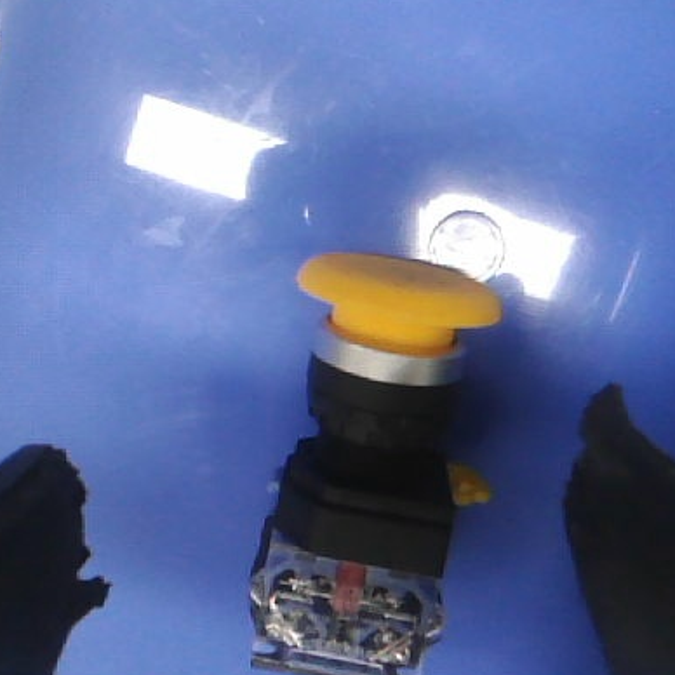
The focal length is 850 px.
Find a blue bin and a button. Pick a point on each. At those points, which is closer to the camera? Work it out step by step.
Blue bin: at (26, 267), depth ≈ 18.0 cm
Button: at (364, 493), depth ≈ 15.2 cm
Comparison: 15.2 < 18.0
Answer: button
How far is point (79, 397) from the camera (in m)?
0.183
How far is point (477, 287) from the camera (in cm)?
15.8
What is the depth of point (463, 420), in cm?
18.0
